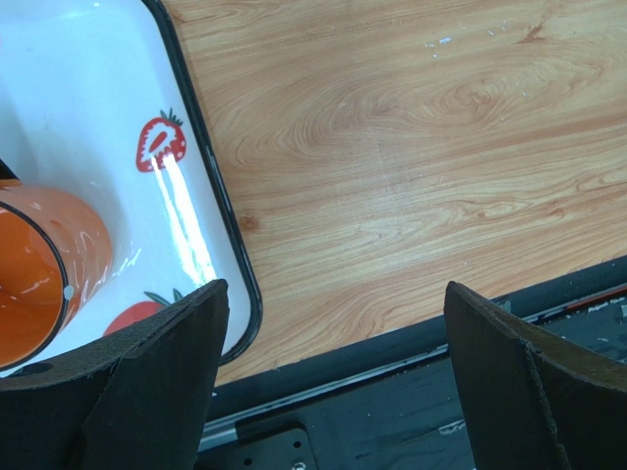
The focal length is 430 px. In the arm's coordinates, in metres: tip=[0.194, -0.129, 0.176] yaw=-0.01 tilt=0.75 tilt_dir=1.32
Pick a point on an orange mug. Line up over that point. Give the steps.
Orange mug: pixel (11, 239)
Going straight down, the gripper lands at: (288, 230)
Error right in the picture ~ -0.177 m
Error up in the picture ~ -0.002 m
Picture right, in the arm's axes = (cos(yaw), sin(yaw)) = (cos(-0.01), sin(-0.01)) = (1.000, -0.010)
Picture up, in the arm's axes = (-sin(yaw), cos(yaw)) = (0.010, 1.000)
Move = error right * picture right + error up * picture up = -0.177 * (1.000, -0.010) + (-0.002) * (0.010, 1.000) = (-0.177, 0.000) m
Goal = tip + move = (0.194, -0.129) + (-0.177, 0.000) = (0.017, -0.129) m
Distance to move = sqrt((-0.177)**2 + 0.000**2) = 0.177 m
Lined up before moving (within 0.02 m)? 0.177 >= 0.02, so no
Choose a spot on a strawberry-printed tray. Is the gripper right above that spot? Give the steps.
Strawberry-printed tray: pixel (55, 76)
Going straight down, the gripper lands at: (288, 230)
Error right in the picture ~ -0.144 m
Error up in the picture ~ 0.100 m
Picture right, in the arm's axes = (cos(yaw), sin(yaw)) = (cos(-0.01), sin(-0.01)) = (1.000, -0.010)
Picture up, in the arm's axes = (-sin(yaw), cos(yaw)) = (0.010, 1.000)
Move = error right * picture right + error up * picture up = -0.144 * (1.000, -0.010) + 0.100 * (0.010, 1.000) = (-0.143, 0.101) m
Goal = tip + move = (0.194, -0.129) + (-0.143, 0.101) = (0.051, -0.028) m
Distance to move = sqrt((-0.143)**2 + 0.101**2) = 0.175 m
Lined up (within 0.02 m)? 0.175 >= 0.02, so no
